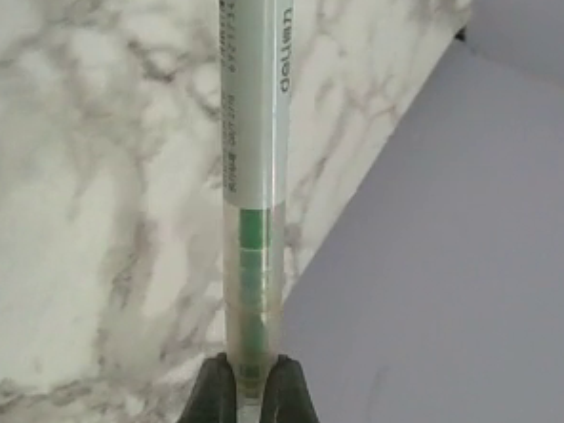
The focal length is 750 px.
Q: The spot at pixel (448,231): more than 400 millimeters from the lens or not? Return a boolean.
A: True
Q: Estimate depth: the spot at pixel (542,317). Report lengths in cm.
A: 51.3 centimeters
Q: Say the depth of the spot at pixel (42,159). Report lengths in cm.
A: 20.9 centimeters
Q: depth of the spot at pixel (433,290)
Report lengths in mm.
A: 531 millimeters
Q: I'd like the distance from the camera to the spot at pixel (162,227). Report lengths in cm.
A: 29.1 centimeters
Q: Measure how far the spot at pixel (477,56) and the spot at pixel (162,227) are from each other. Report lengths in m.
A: 0.384 meters
